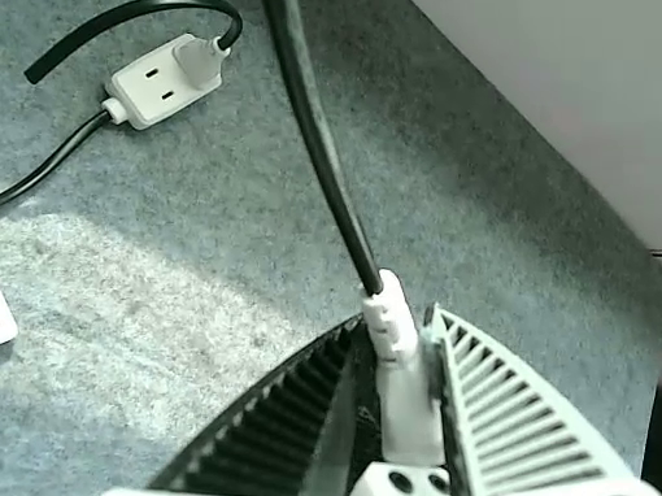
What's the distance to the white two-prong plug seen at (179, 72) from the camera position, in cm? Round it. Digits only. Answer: 30
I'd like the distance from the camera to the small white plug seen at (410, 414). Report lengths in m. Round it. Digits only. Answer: 0.13
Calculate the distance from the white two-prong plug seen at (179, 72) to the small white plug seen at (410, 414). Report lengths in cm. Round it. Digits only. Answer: 24
